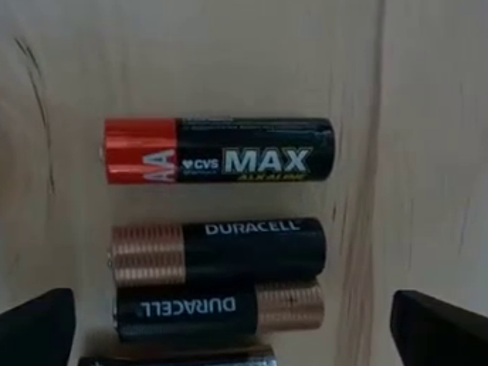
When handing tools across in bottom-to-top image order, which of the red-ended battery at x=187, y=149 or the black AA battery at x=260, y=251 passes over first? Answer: the black AA battery
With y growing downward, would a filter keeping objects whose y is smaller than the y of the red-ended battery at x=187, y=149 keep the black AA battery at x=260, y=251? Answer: no
